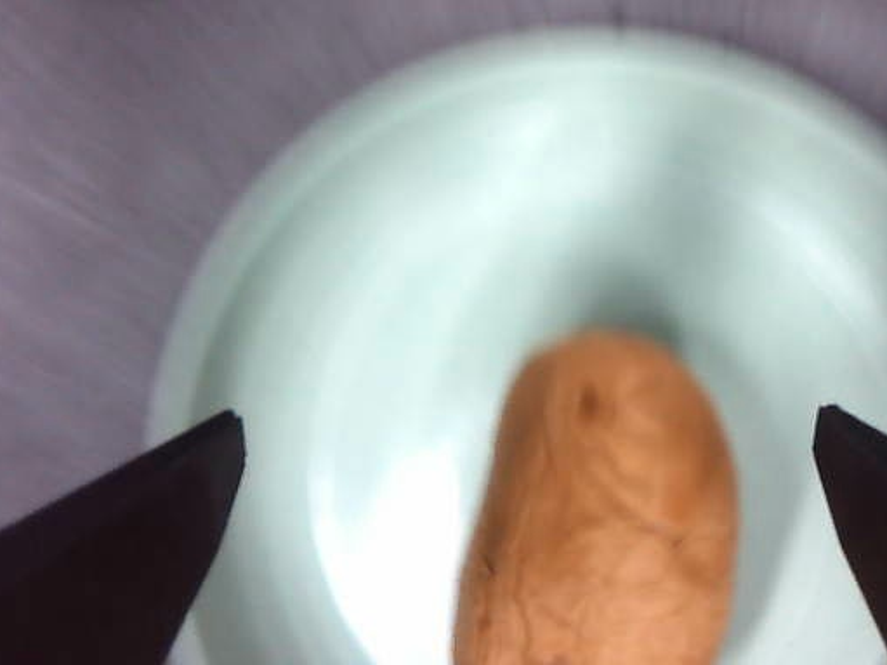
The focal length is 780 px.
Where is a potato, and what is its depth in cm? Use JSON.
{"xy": [603, 559], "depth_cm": 13.8}
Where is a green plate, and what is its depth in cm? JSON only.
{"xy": [528, 188], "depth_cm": 19.3}
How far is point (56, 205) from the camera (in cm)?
22.4
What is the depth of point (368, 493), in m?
0.193
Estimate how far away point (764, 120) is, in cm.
17.7
